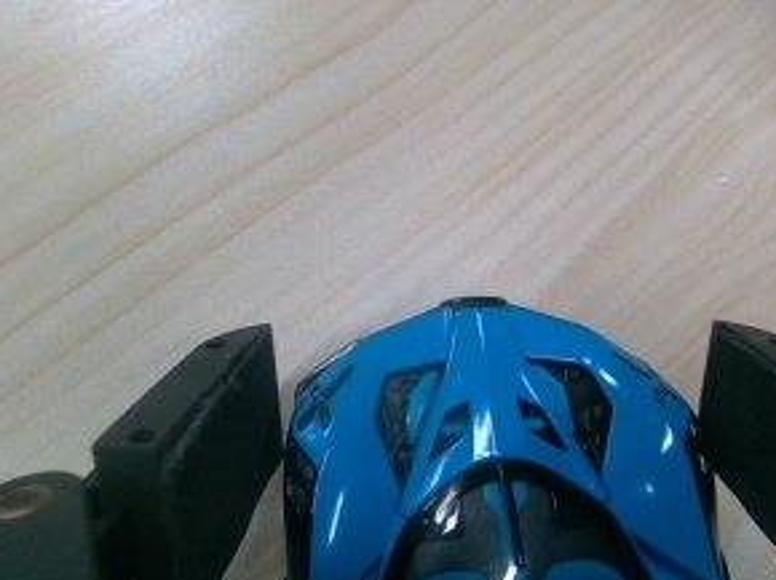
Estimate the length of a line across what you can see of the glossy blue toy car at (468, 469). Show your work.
Real size ≈ 6.0 cm
Edges: (284, 469), (705, 469)
Size in the image = 705 - 284 = 421 px
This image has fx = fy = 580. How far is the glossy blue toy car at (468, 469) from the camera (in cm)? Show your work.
Distance from the camera = focal length · real size / size in the image = 580 · 6.0 / 421 = 8.3 cm
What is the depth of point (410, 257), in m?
0.12
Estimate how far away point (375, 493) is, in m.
0.08
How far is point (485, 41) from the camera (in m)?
0.15
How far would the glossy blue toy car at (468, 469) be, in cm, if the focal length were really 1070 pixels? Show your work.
Distance from the camera = focal length · real size / size in the image = 1070 · 6.0 / 421 = 15.2 cm
